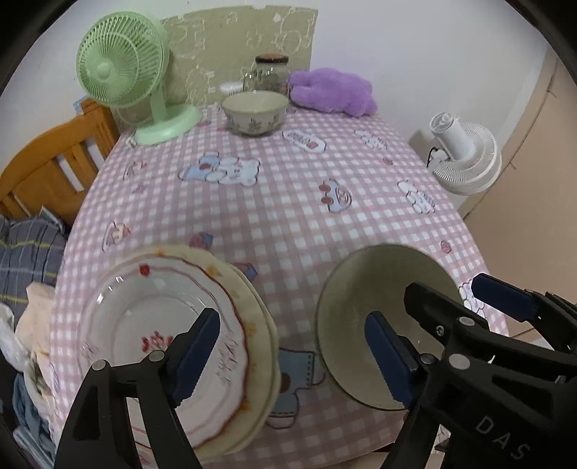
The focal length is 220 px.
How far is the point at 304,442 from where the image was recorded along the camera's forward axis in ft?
0.498

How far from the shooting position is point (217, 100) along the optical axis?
1.504 ft

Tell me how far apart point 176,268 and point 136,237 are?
0.425ft

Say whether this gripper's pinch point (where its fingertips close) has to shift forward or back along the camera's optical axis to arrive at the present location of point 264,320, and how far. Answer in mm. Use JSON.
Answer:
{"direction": "forward", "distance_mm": 43}

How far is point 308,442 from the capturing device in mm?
152

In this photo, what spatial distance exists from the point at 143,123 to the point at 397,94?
0.717 metres

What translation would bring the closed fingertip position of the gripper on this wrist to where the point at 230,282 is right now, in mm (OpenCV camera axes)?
(-52, -8, 57)

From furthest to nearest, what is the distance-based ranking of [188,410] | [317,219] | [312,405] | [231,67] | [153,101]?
1. [231,67]
2. [153,101]
3. [317,219]
4. [312,405]
5. [188,410]

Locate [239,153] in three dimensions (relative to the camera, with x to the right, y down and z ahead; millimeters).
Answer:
(-88, -168, 344)

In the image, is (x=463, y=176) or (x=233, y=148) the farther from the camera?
(x=463, y=176)

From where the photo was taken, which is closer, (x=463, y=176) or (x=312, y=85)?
(x=312, y=85)

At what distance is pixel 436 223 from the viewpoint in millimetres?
305

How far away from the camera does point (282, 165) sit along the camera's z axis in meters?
0.335

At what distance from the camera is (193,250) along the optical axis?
0.655 ft

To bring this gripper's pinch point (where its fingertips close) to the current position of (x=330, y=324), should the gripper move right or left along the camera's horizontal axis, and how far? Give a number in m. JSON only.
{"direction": "right", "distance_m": 0.026}

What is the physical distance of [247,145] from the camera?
1.176ft

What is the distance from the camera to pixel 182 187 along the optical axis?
0.970 feet

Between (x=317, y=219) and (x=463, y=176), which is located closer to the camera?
(x=317, y=219)

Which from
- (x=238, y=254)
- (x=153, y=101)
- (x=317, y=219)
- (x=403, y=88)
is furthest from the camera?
(x=403, y=88)

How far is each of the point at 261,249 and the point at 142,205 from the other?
0.203 meters

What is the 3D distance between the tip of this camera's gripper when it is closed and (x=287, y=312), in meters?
0.092

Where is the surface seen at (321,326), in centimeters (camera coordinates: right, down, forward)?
(2.0, 4.8, 13.6)

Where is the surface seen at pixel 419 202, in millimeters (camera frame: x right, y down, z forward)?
(217, -83, 324)

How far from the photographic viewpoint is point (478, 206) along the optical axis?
89.8 cm

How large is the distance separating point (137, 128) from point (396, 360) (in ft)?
1.965

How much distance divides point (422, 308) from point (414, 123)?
798 millimetres

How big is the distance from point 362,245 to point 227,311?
7.15 inches
